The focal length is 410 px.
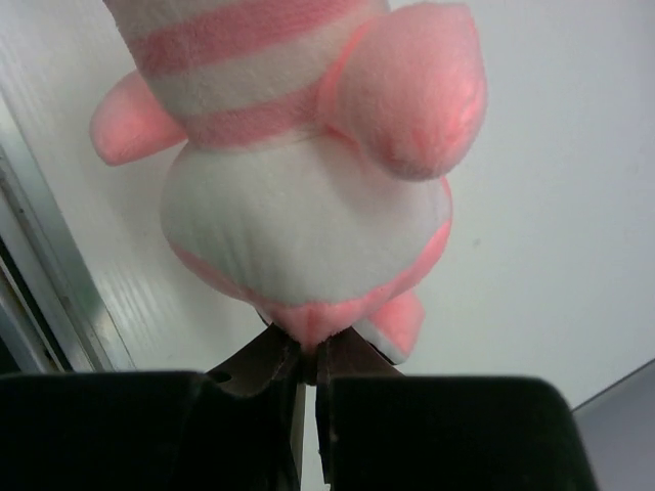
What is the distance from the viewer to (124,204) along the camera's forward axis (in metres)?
0.217

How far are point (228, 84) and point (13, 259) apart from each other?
194 mm

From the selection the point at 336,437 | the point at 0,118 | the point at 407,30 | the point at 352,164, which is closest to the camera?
the point at 336,437

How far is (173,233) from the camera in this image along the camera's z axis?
0.353 feet

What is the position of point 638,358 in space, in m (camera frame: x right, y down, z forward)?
(0.305, 0.109, 0.395)

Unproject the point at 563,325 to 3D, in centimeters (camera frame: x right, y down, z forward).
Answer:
(20.4, 6.7, 34.9)

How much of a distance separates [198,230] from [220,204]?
1.1cm

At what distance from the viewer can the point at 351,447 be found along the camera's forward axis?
0.030 meters

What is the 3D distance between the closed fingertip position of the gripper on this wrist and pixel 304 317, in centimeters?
5.1

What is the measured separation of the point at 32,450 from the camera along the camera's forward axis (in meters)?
0.030

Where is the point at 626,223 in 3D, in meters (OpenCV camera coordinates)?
(0.263, -0.022, 0.354)

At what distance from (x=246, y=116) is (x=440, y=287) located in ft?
0.775

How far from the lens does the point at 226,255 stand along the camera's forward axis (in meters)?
0.101

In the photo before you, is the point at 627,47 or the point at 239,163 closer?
the point at 239,163

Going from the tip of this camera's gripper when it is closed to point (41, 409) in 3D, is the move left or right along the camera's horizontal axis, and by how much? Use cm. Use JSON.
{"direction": "left", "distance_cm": 1.8}

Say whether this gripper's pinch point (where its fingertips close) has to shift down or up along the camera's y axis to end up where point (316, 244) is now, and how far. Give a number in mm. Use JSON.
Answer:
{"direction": "up", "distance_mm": 20}

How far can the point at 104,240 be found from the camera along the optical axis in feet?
0.711

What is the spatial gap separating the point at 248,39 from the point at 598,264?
37.3 cm

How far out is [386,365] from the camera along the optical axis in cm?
7.9

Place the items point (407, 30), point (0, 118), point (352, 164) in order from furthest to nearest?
point (0, 118) → point (352, 164) → point (407, 30)

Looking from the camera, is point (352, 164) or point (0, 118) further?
point (0, 118)

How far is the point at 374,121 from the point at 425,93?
0.010 m

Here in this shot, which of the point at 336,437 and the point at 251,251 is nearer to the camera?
the point at 336,437

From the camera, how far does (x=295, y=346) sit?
94 mm

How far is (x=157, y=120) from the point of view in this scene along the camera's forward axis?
0.124 m

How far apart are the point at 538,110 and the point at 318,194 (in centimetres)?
27.4

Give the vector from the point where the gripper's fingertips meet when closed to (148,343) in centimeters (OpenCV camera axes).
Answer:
(-10.0, 3.6, 8.5)
